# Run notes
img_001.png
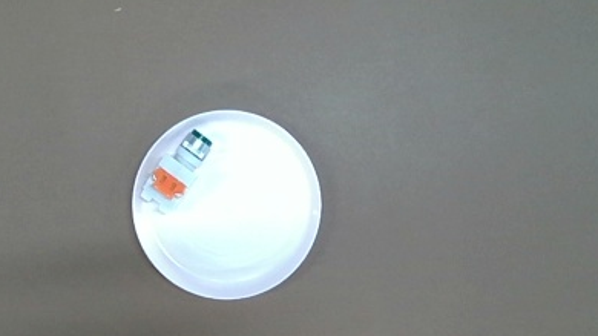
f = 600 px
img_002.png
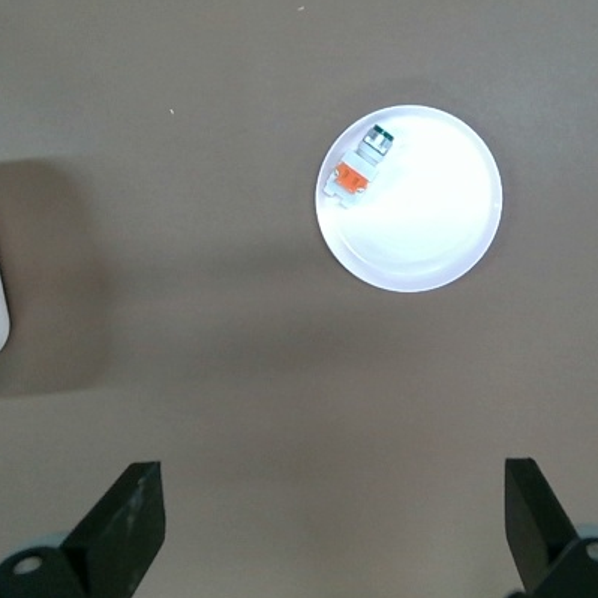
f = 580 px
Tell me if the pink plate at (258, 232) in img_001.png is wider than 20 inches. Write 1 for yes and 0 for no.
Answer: 0
